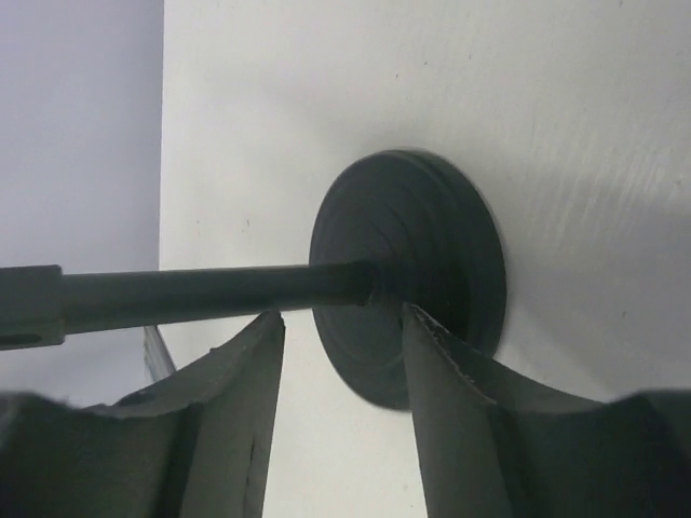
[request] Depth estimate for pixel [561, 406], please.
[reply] 6.4 centimetres
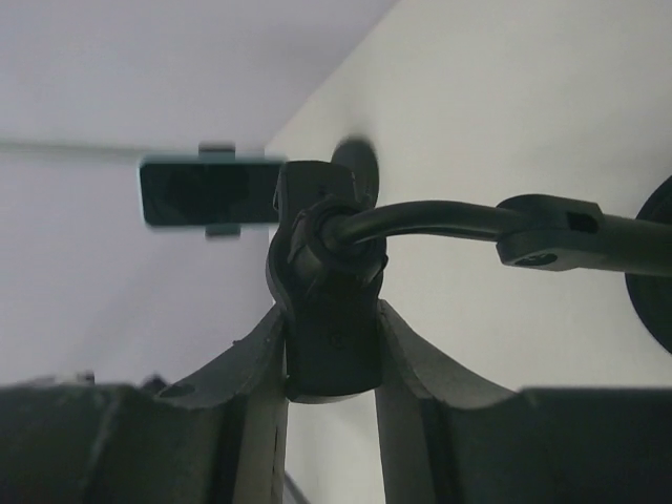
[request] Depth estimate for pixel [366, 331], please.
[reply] 11.5 centimetres
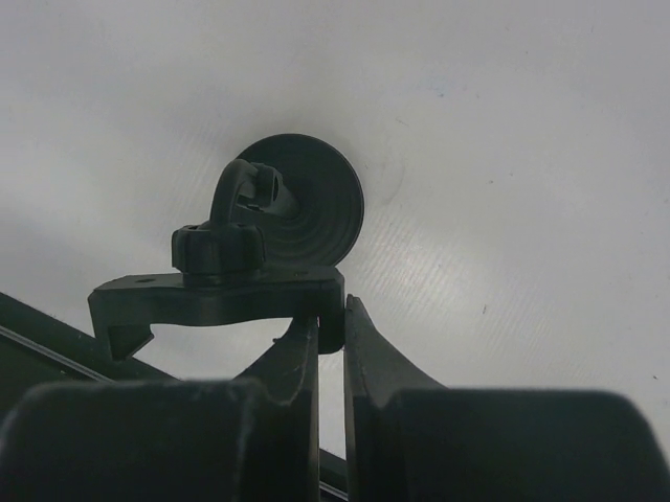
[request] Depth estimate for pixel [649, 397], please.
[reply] 33.5 centimetres
